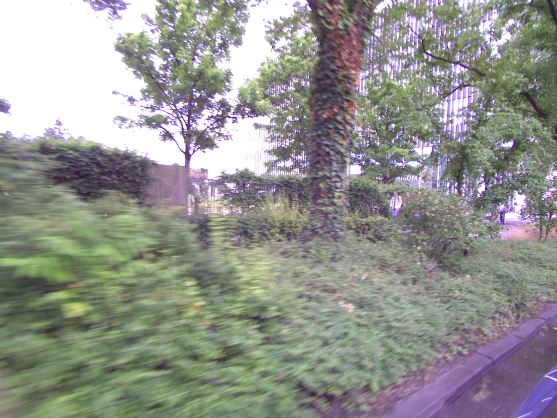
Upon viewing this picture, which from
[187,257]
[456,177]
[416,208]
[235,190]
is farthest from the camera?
[235,190]

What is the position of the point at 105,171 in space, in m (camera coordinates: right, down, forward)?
(-4.73, -0.99, 9.41)

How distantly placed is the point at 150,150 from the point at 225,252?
180 inches

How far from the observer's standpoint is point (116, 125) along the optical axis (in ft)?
45.6

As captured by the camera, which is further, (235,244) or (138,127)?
(138,127)

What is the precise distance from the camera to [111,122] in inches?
546

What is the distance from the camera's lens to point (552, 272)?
241 inches

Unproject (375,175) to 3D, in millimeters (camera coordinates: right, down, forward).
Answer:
(5705, -1915, 20257)

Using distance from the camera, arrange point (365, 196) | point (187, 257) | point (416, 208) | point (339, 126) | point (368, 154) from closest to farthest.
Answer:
point (339, 126), point (416, 208), point (187, 257), point (365, 196), point (368, 154)

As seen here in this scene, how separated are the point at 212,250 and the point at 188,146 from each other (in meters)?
7.78

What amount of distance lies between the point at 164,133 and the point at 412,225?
36.1 ft

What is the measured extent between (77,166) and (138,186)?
1548 mm

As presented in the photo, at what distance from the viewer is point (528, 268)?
577cm

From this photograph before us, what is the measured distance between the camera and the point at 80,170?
8807 millimetres

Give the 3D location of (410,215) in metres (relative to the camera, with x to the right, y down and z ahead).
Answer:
(2.24, 0.10, 5.85)

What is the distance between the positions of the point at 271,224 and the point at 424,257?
3606 mm

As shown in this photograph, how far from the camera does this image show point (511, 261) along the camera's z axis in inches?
235

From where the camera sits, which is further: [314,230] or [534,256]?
[534,256]

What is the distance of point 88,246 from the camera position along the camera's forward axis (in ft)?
8.25

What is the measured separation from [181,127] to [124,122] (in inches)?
88.5

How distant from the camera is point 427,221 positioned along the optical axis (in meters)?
5.48

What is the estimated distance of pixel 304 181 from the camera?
17.4ft

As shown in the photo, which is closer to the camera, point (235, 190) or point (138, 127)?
point (235, 190)
